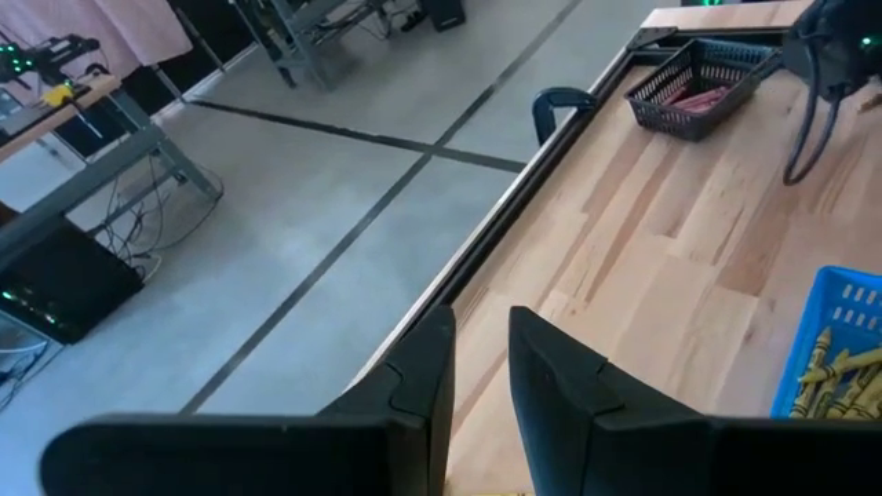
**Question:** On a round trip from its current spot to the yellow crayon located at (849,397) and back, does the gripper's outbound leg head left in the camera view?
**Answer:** No.

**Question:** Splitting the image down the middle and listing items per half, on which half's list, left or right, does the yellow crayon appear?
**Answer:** Right.

